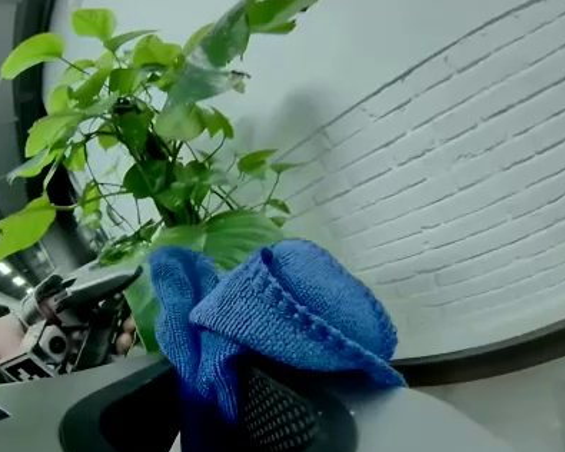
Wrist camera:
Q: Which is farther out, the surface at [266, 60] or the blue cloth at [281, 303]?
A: the surface at [266, 60]
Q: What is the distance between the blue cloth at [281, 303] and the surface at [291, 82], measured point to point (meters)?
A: 0.676 meters
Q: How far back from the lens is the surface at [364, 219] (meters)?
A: 0.680 meters
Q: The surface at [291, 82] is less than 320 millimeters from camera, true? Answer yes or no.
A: no
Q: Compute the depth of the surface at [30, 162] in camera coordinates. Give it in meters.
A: 0.217 meters
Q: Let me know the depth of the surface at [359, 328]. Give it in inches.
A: 3.3 inches
